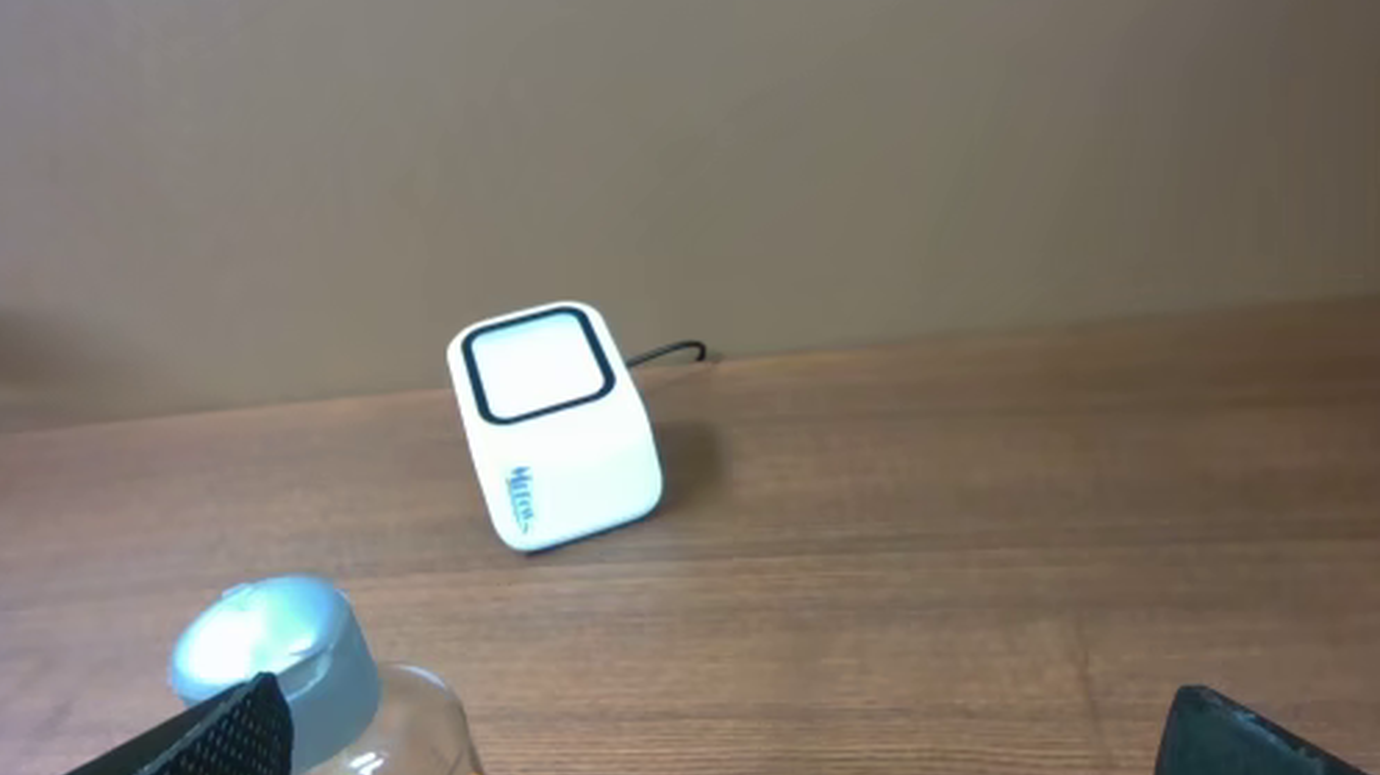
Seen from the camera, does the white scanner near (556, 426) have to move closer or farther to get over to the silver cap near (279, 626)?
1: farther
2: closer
2
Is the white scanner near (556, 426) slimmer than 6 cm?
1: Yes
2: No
2
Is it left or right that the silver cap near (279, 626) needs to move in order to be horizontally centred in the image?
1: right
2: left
1
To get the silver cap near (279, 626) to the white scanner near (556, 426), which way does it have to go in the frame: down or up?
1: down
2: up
2
